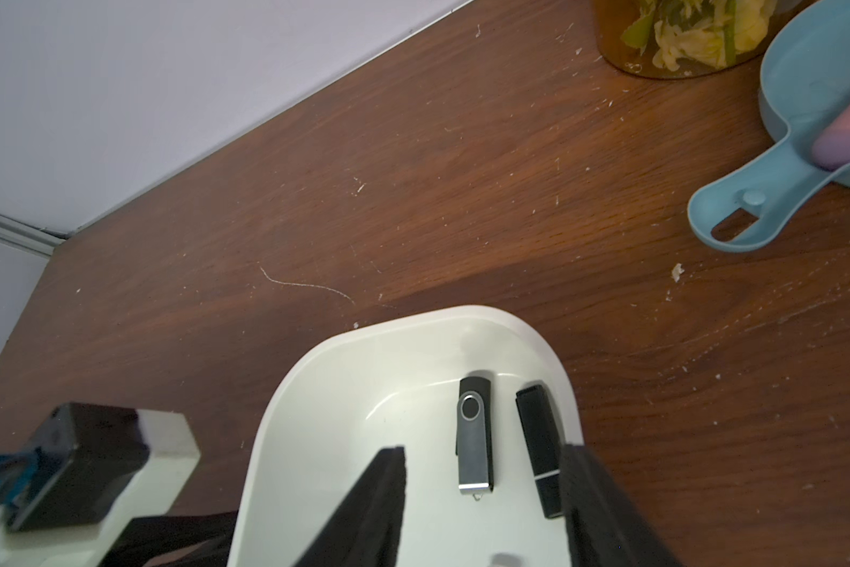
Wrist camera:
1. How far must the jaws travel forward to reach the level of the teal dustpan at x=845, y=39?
193 mm.
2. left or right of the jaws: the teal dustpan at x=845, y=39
Confirmed: right.
